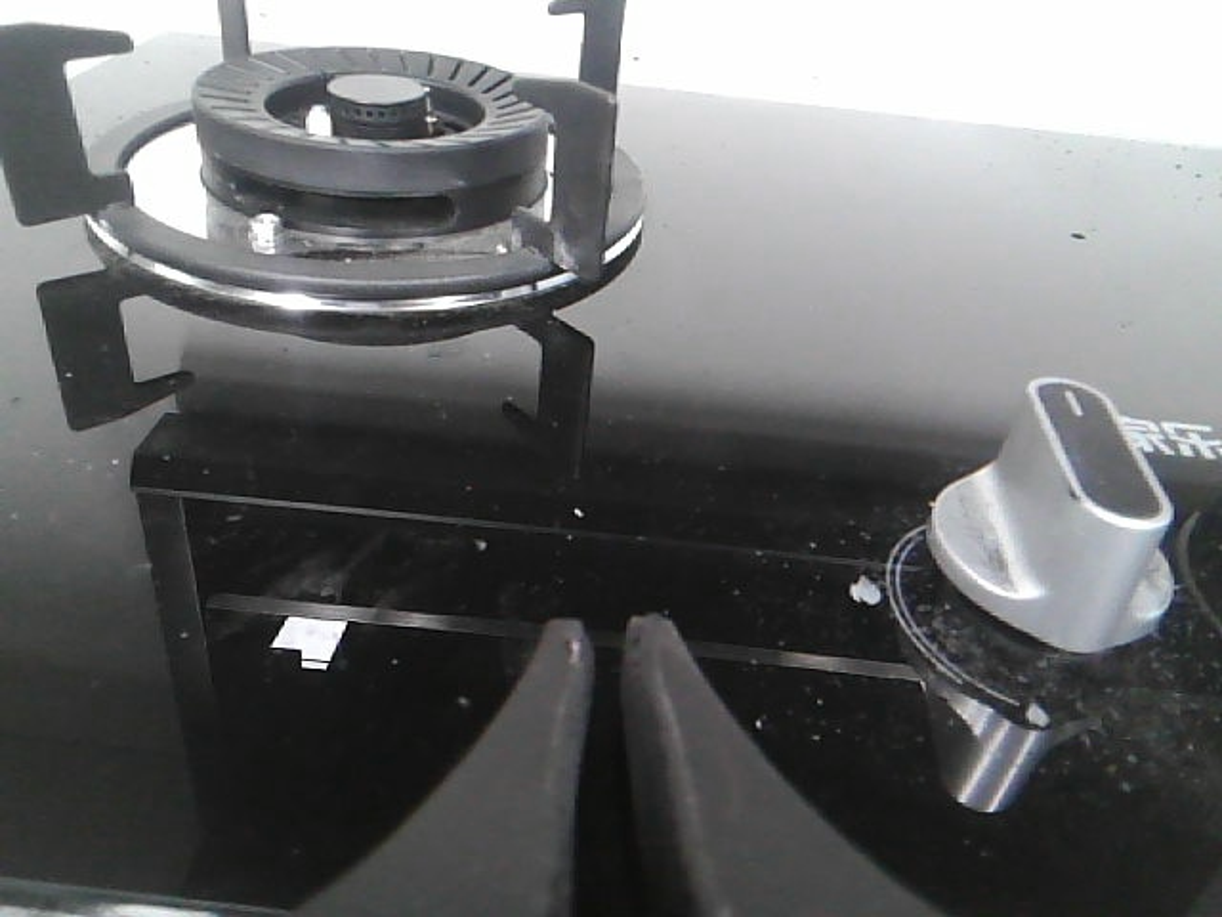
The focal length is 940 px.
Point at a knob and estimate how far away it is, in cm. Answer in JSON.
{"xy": [1045, 535], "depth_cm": 16.1}
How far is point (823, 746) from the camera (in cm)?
15.6
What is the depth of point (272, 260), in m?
0.258
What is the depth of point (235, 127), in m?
0.276
